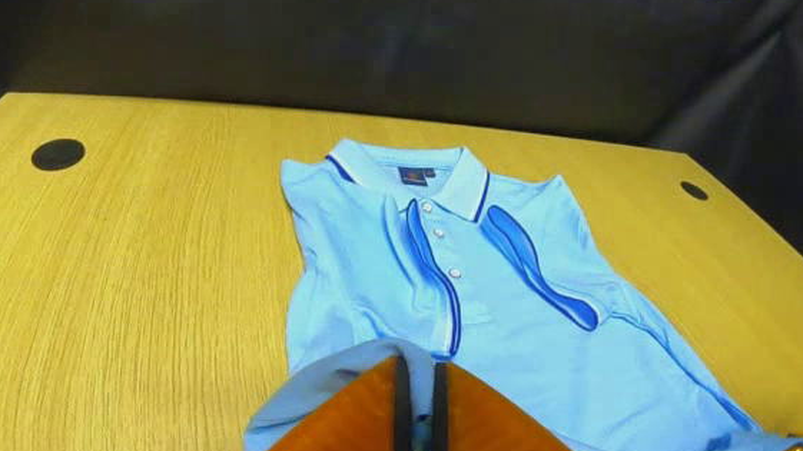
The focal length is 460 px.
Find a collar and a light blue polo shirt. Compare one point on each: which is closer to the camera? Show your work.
Collar: pixel (370, 165), depth: about 40.2 cm
Light blue polo shirt: pixel (453, 258), depth: about 33.6 cm
Compare the depths: 33.6 < 40.2
Closer: light blue polo shirt
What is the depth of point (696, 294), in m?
0.372
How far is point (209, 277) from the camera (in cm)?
26.2
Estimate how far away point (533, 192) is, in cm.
46.3
